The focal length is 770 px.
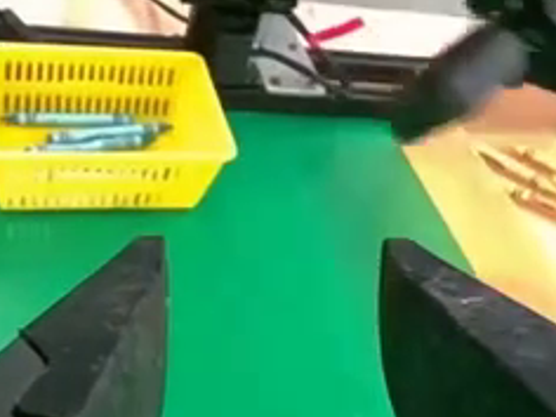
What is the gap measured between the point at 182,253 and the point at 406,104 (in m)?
0.22

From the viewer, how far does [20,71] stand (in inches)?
19.37

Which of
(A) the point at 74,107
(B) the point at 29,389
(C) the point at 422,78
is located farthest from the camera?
(A) the point at 74,107

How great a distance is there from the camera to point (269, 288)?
1.545 feet

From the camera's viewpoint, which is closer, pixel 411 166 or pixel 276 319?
pixel 276 319

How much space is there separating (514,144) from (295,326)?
0.29 metres

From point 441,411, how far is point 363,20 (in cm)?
70.8

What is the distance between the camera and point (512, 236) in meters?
0.51

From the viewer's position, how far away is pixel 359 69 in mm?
649

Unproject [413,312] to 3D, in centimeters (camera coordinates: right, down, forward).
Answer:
(1.6, 1.2, 9.5)

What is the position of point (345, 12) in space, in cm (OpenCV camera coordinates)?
(6.6, -19.5, 76.0)

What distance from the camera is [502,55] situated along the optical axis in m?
0.26

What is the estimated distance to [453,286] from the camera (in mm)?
91

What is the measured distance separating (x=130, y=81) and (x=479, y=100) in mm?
316

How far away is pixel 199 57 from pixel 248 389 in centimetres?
23.3

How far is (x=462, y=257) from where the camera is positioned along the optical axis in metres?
0.54

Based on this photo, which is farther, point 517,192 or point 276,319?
point 517,192

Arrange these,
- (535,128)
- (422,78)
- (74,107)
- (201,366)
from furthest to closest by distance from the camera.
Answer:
(535,128) > (74,107) > (201,366) > (422,78)

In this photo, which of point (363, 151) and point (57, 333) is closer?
point (57, 333)

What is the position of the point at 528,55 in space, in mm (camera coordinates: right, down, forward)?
(94, -58, 293)

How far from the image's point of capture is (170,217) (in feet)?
1.60

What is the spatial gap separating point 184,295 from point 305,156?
170 millimetres

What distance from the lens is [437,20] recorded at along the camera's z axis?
802 mm
